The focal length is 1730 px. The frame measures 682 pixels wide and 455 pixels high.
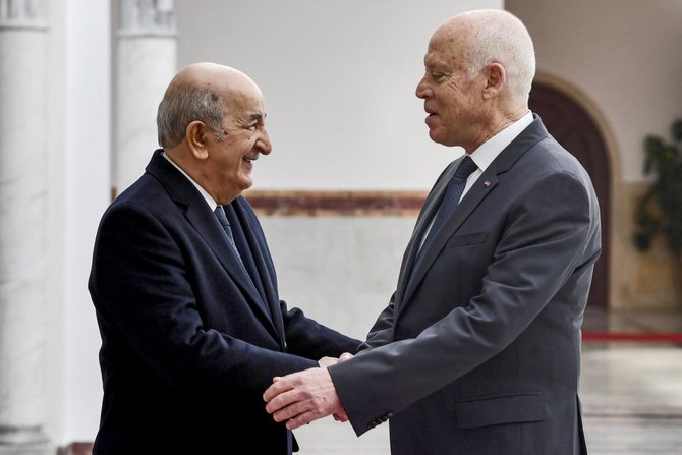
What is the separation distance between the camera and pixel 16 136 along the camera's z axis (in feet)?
28.0

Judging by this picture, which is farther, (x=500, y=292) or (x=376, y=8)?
(x=376, y=8)

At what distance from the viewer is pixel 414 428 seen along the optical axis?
445cm

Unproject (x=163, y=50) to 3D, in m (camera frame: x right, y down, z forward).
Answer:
(-0.94, -0.94, 9.18)

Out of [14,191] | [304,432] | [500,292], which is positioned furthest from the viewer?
[304,432]

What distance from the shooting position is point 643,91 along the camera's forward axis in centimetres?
2187

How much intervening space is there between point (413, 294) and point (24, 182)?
4499mm

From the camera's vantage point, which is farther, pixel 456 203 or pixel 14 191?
pixel 14 191

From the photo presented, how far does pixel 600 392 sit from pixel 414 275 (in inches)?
341

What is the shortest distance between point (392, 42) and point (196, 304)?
7.72 m

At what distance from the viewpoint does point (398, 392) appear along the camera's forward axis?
418 cm

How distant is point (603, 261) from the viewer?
72.1ft

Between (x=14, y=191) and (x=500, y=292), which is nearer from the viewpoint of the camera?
(x=500, y=292)

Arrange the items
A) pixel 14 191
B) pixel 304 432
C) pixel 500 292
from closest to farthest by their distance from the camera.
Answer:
1. pixel 500 292
2. pixel 14 191
3. pixel 304 432

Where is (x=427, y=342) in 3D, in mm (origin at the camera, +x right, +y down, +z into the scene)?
(207, 277, 4163)

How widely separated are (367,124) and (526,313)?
7.98m

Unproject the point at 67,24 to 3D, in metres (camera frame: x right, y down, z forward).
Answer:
(-1.41, -1.05, 8.92)

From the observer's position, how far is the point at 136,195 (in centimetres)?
426

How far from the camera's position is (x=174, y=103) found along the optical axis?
4.36 m

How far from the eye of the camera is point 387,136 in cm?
1201

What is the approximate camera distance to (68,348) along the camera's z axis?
9.06 m

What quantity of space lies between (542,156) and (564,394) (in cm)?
59

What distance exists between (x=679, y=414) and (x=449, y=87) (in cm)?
761
